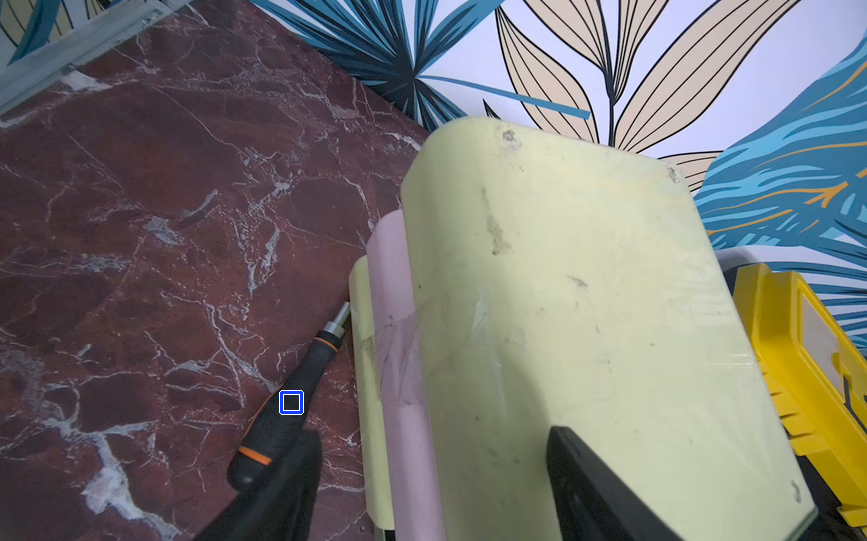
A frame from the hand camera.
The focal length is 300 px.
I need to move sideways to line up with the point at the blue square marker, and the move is 11.4 centimetres to the left.
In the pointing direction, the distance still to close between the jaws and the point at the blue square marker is 11.0 centimetres.
